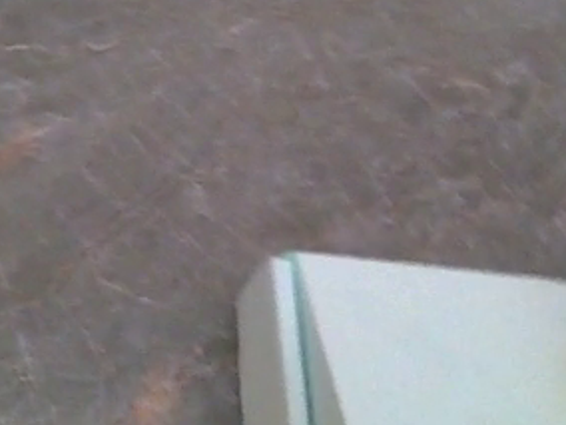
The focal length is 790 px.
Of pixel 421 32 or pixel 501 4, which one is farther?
pixel 501 4

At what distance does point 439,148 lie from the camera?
35.2 centimetres

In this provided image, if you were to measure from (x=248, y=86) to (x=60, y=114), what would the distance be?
3.16 inches

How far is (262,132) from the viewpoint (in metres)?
0.317

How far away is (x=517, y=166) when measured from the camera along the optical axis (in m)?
0.366

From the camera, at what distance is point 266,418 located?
0.233 meters

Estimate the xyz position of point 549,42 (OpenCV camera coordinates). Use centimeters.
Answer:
(13.8, -8.8, 42.1)

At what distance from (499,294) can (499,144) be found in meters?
0.121

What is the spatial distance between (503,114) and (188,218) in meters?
0.174

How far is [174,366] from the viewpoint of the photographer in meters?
0.257

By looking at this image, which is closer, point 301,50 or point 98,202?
point 98,202

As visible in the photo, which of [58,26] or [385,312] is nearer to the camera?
[385,312]

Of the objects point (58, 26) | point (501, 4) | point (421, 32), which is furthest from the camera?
point (501, 4)

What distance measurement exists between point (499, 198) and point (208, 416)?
17.1 cm

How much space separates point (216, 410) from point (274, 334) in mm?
40

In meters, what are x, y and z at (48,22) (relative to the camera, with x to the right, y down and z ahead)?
(-0.091, -0.074, 0.301)

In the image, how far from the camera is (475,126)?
368mm

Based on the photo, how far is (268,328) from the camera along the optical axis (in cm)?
23.9

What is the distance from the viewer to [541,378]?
0.244m

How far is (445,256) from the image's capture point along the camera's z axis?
12.80 inches

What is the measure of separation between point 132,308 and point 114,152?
0.061 metres

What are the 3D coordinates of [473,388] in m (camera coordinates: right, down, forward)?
(0.055, 0.051, 0.230)

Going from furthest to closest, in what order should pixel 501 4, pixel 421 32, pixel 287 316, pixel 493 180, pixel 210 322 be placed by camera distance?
pixel 501 4 > pixel 421 32 > pixel 493 180 > pixel 210 322 > pixel 287 316
